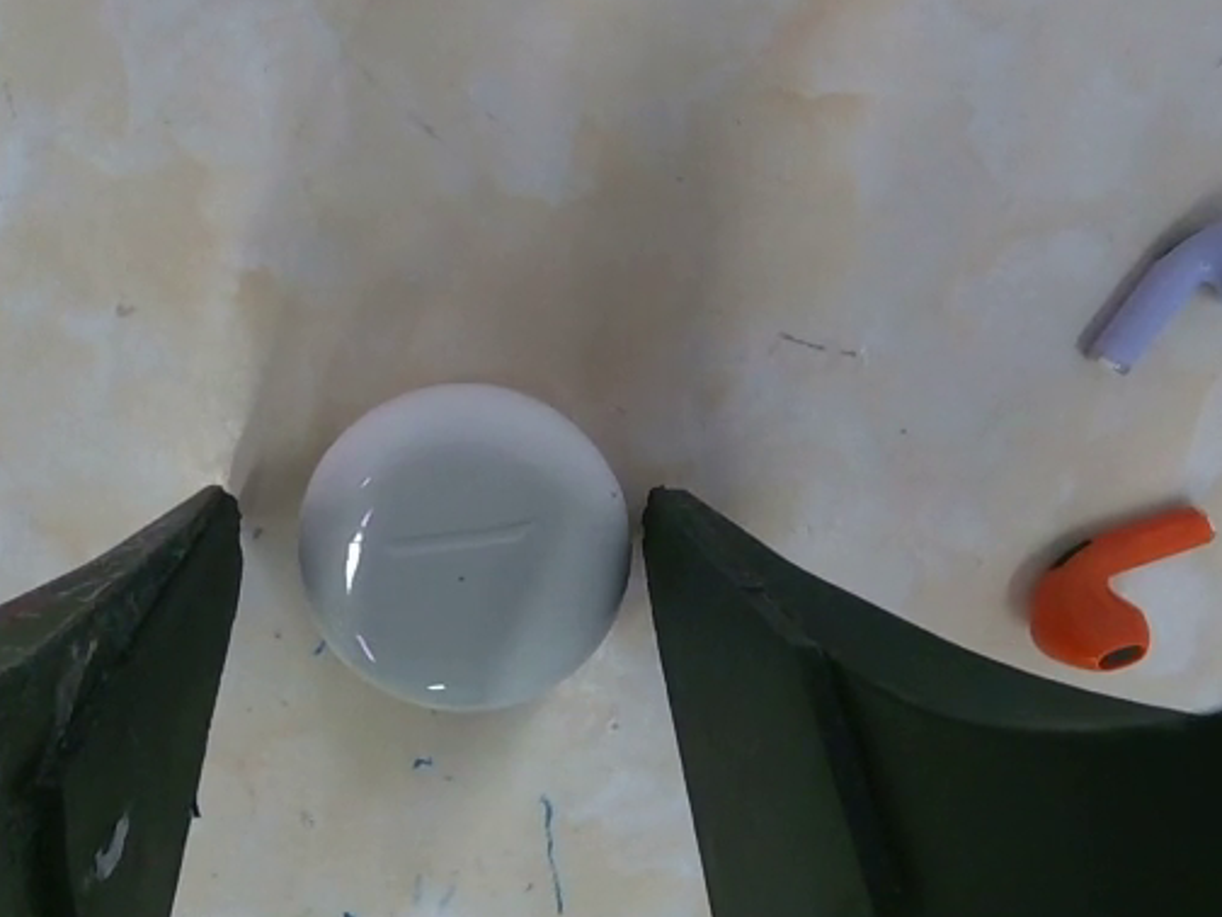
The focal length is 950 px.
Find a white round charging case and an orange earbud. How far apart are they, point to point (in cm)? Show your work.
White round charging case: at (464, 544), depth: about 13.5 cm
Orange earbud: at (1101, 593), depth: about 14.6 cm
Gap in the image plane: about 9.9 cm
Depth gap = 14.6 - 13.5 = 1.1 cm
Straight-line distance = sqrt(gap in the image plane^2 + depth gap^2) = sqrt(9.9^2 + 1.1^2) = 10.0 cm
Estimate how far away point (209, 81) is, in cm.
13.8
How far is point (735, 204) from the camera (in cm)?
14.1
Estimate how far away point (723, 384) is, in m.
0.147
